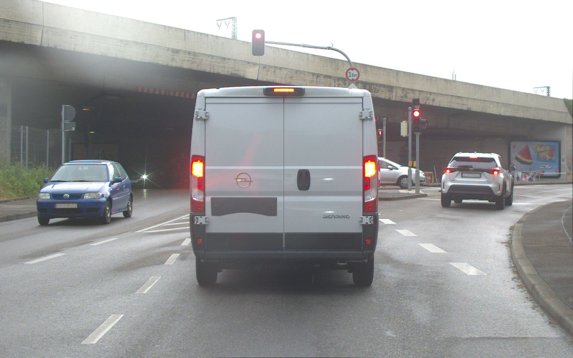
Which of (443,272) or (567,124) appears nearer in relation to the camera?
(443,272)

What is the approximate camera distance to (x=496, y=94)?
217 ft

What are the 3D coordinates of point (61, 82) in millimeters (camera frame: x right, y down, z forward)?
(-10023, -4144, 45903)

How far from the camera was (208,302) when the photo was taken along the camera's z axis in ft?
34.1

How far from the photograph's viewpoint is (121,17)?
42774 millimetres

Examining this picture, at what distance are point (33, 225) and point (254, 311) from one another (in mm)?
12966

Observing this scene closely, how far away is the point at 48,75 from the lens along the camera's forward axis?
4318cm

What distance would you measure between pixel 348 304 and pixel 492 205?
764 inches

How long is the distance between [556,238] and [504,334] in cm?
860

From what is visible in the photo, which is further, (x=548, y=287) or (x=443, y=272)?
(x=443, y=272)

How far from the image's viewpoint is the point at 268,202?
35.3 feet

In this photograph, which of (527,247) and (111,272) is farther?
(527,247)

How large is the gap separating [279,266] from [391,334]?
3248mm

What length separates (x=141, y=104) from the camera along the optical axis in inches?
2233

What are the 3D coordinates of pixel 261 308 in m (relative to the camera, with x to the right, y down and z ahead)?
(-0.22, 1.28, 9.90)

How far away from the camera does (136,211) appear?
26.2 m

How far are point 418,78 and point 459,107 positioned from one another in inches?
274

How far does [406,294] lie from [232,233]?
196cm

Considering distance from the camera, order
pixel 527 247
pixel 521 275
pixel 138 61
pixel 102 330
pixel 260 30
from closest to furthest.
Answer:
pixel 102 330 < pixel 521 275 < pixel 527 247 < pixel 260 30 < pixel 138 61

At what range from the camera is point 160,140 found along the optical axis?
3106 inches

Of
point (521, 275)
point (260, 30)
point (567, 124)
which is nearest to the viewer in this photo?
point (521, 275)

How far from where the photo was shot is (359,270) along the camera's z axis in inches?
428

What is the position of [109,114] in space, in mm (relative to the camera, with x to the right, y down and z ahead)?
(-11111, -3846, 65085)
